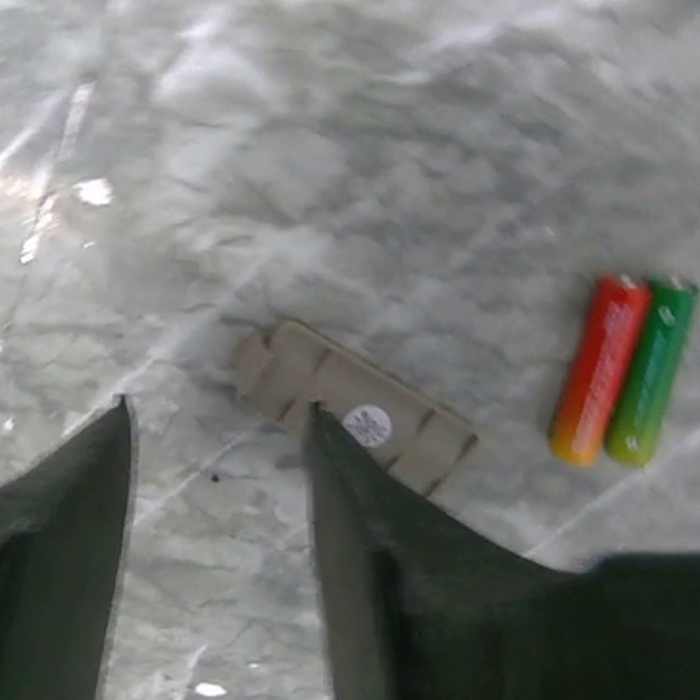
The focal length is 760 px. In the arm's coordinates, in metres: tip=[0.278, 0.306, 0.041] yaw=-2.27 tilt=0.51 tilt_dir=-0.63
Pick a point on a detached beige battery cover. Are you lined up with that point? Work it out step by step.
Detached beige battery cover: at (289, 368)
Going straight down, the gripper lands at: (228, 367)
Offset right in the picture ≈ 0.014 m
Offset up in the picture ≈ 0.000 m
Picture right, in the arm's axes = (cos(yaw), sin(yaw)) = (cos(-2.27), sin(-2.27)) = (-0.644, -0.765)
Picture up, in the arm's axes = (-sin(yaw), cos(yaw)) = (0.765, -0.644)
Move = offset right * picture right + offset up * picture up = 0.014 * (-0.644, -0.765) + 0.000 * (0.765, -0.644) = (-0.009, -0.011) m
New position = tip + move = (0.278, 0.306) + (-0.009, -0.011) = (0.269, 0.295) m
Distance to move = sqrt((-0.009)^2 + (-0.011)^2) = 0.014 m
Lined up (within 0.02 m)? 0.014 < 0.02, so yes
